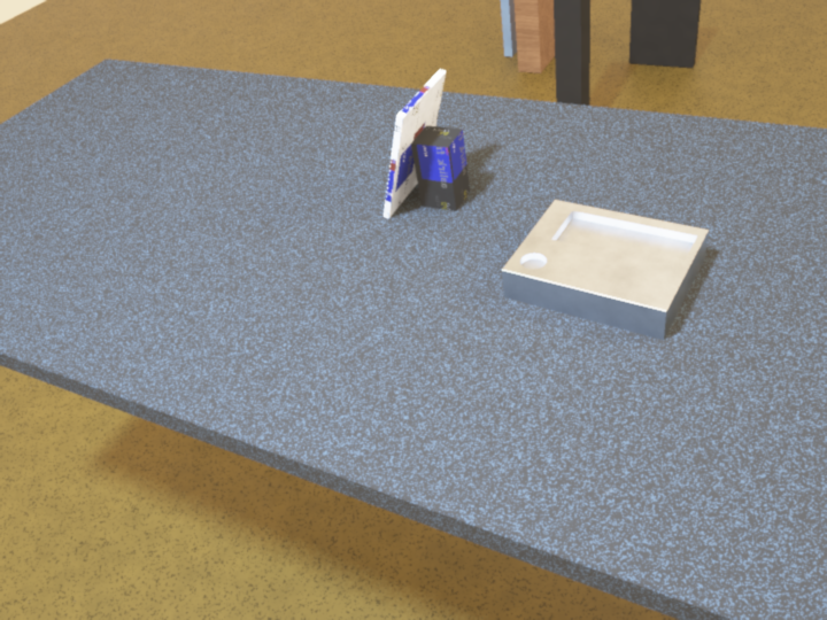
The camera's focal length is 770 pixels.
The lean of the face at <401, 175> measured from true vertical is 17°.
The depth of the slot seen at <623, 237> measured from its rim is 0.009 meters.
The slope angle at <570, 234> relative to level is 1°.
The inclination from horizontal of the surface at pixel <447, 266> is 0°.
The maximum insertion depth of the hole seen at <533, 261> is 0.007 meters.
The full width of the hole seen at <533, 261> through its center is 0.025 meters.
